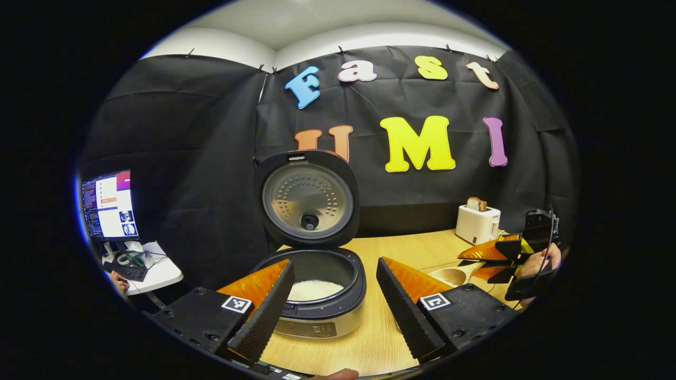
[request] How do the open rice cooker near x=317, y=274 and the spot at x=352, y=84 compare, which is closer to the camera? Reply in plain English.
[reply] Of the open rice cooker near x=317, y=274 and the spot at x=352, y=84, the one in front from the camera's view is the open rice cooker near x=317, y=274.
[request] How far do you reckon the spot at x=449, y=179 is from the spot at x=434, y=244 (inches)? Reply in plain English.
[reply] From the spot at x=449, y=179 to the spot at x=434, y=244 it is 12.4 inches.
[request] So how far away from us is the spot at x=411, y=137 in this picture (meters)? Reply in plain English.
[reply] The distance from the camera to the spot at x=411, y=137 is 0.638 meters.
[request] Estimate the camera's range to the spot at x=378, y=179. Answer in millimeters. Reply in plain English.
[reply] The distance from the camera to the spot at x=378, y=179 is 707 millimeters.
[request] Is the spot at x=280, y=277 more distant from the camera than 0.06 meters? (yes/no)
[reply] yes
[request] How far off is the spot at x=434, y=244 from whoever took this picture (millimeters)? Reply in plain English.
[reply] The spot at x=434, y=244 is at a depth of 557 millimeters.
